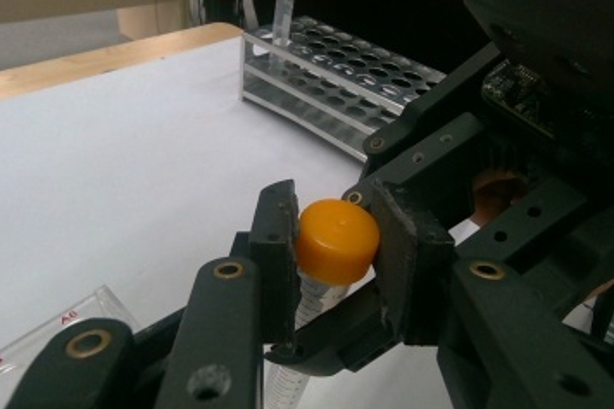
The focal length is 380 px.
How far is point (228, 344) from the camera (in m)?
0.05
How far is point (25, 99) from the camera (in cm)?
35.4
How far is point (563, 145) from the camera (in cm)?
9.6
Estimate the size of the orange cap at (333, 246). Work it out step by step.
Real span ≈ 2.0 cm
Endpoints: (322, 280), (348, 203)
Span in the image = √((348 − 322)² + (280 − 203)²) = 81 px
